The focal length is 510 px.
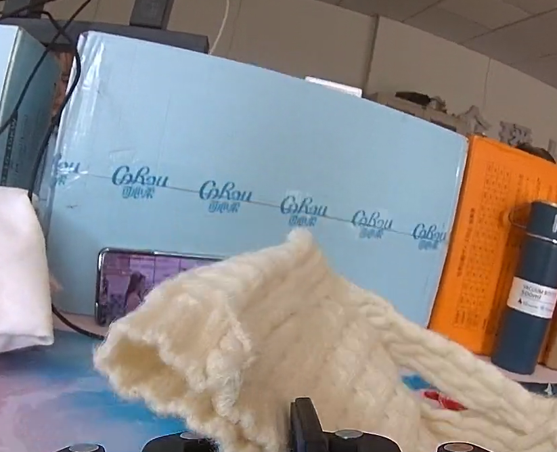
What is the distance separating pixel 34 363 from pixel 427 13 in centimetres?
435.9

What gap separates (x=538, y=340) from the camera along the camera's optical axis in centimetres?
58.7

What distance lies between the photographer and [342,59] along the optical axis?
429.6 centimetres

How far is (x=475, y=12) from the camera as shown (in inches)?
142.35

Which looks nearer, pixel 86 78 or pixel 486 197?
pixel 86 78

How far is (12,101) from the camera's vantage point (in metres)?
0.451

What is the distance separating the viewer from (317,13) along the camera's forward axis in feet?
13.873

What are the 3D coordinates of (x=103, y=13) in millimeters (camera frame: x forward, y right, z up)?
(3798, -1438, 1818)

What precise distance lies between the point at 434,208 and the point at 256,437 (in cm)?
54.4

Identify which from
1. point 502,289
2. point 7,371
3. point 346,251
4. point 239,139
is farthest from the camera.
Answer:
point 502,289

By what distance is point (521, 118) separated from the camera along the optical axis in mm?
4562

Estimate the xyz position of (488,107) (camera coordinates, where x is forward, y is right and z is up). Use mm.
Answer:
(4496, 2009, 1181)

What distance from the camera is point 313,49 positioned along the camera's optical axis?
4.244m

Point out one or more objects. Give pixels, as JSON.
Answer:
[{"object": "cream knit sweater", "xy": [323, 337]}]

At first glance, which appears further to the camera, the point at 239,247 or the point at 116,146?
the point at 239,247

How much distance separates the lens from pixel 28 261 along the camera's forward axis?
321mm

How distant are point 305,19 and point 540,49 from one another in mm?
2091

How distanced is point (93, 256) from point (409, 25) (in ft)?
14.791
